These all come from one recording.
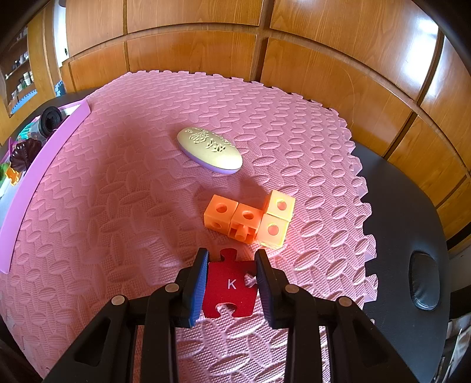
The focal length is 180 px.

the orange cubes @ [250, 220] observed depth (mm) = 126
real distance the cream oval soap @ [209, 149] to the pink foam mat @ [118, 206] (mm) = 96
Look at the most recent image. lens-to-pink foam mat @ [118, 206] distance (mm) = 140
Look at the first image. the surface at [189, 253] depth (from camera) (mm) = 128
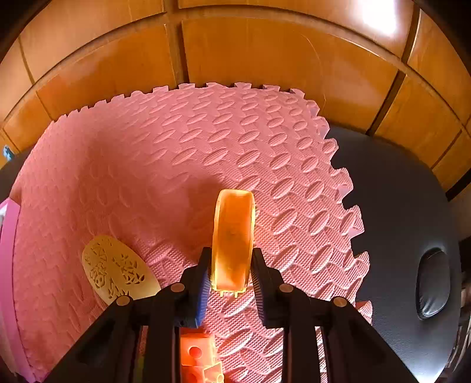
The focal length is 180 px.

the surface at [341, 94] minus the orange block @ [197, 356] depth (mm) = 156
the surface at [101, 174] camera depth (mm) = 160
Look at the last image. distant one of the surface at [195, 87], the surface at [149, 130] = surface at [195, 87]
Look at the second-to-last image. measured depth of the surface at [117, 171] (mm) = 161
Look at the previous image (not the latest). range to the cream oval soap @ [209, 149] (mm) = 149
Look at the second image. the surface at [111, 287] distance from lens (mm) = 86
